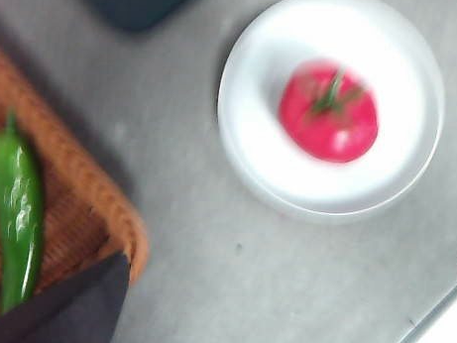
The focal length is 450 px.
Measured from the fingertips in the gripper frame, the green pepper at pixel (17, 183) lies 201 mm left, 62 mm down and 191 mm forward.
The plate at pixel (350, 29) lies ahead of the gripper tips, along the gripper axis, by 296 mm.
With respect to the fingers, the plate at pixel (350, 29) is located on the right.
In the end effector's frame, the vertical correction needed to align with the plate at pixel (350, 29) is 36 mm up.
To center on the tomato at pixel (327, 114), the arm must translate right.
